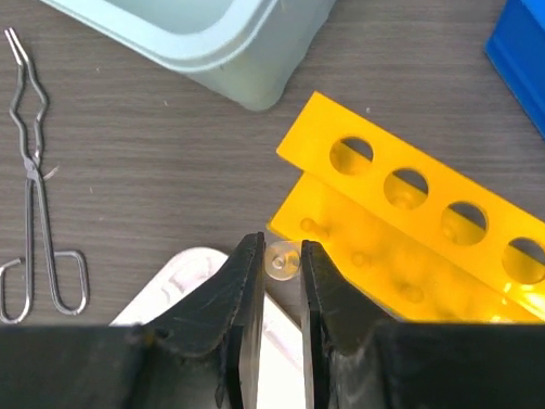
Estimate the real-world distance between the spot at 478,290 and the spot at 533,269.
About 0.061 m
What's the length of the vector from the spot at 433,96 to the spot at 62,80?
About 0.296 m
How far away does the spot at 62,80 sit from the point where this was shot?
About 0.391 m
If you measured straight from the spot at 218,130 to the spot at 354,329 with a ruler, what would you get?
About 0.290 m
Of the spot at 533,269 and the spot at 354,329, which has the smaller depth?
The spot at 354,329
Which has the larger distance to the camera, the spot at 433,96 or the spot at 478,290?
The spot at 433,96
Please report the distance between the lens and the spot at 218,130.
About 0.353 m
